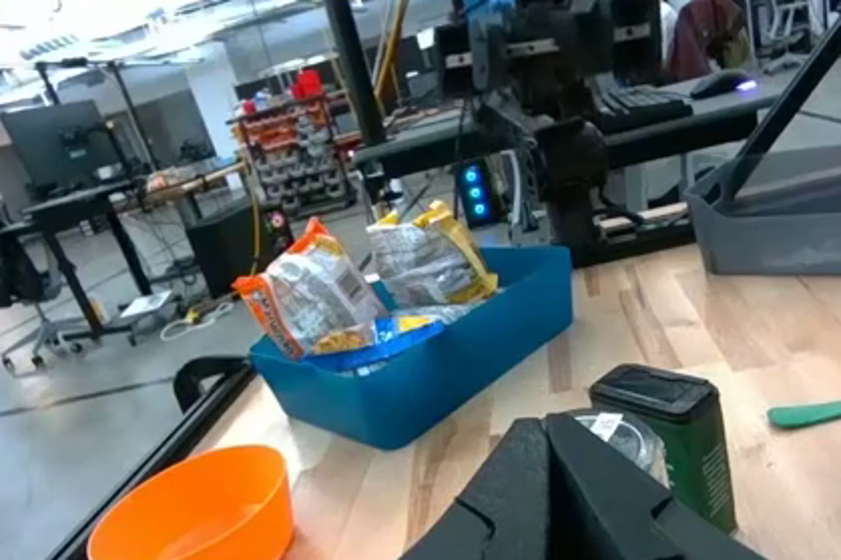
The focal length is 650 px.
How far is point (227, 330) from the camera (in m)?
3.81
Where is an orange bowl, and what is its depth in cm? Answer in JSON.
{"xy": [225, 536], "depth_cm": 35.4}
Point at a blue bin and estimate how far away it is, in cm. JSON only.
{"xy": [382, 406], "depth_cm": 46.6}
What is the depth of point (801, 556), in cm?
29.4
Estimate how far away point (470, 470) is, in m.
0.43
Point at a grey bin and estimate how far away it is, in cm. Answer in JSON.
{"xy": [805, 189], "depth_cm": 66.3}
